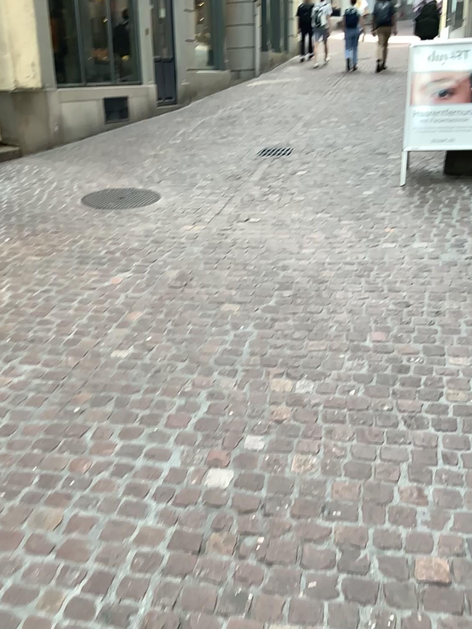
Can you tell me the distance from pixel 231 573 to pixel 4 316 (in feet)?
7.62

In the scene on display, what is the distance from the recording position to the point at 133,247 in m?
4.74

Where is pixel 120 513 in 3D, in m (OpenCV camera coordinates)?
(-0.38, 0.66, 2.21)

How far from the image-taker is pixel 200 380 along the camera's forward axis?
9.81 feet

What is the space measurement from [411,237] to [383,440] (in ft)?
7.88

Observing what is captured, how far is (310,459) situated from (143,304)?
170cm

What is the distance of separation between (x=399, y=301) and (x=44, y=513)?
2.21 metres

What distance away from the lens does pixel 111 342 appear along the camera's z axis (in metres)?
3.38

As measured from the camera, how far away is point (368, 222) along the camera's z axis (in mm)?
4998

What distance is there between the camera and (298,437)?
8.40ft

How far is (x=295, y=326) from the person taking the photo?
3451 mm

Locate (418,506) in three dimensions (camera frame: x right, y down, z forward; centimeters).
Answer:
(58, 61, 216)

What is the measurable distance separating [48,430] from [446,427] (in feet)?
5.08

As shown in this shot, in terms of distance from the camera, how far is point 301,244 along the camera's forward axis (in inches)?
183

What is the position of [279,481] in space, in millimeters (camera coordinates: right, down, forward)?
(149, 575, 2323)

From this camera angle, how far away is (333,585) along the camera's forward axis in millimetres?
1878

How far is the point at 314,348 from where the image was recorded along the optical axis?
3211 millimetres

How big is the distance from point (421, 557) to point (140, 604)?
816 mm
